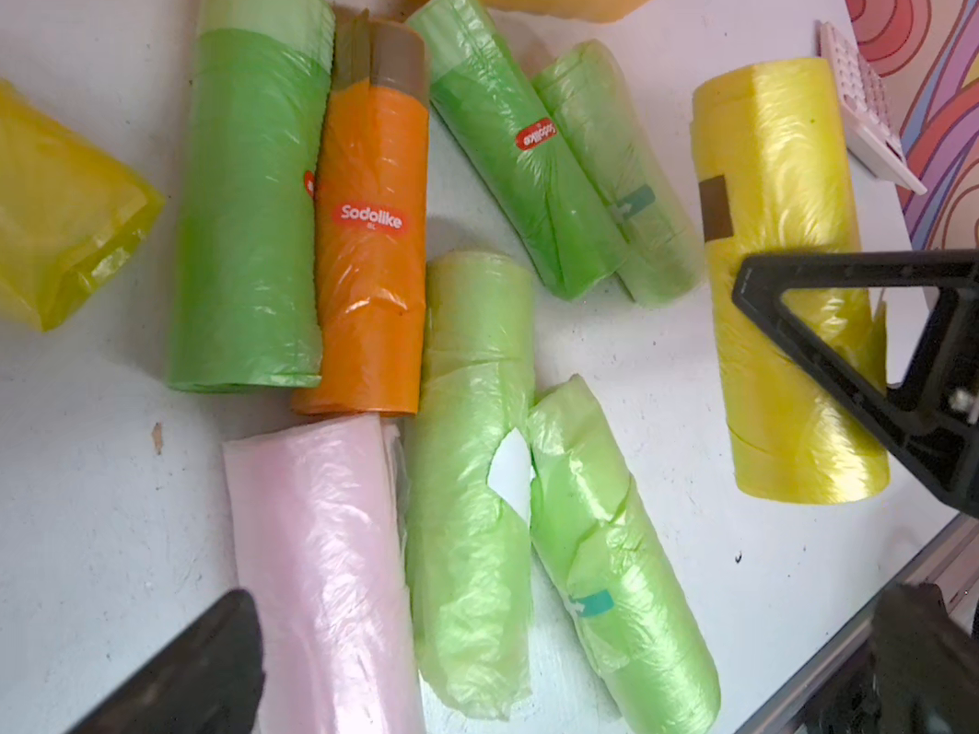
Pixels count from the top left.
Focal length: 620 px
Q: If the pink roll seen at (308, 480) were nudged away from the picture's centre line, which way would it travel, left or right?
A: left
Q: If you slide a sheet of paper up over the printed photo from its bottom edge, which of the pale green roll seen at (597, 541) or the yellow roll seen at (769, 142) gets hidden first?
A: the pale green roll
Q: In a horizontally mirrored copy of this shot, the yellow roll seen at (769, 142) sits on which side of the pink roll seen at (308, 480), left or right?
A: left
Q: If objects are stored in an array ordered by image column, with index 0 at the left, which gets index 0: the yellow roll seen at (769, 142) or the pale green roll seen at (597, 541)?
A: the pale green roll
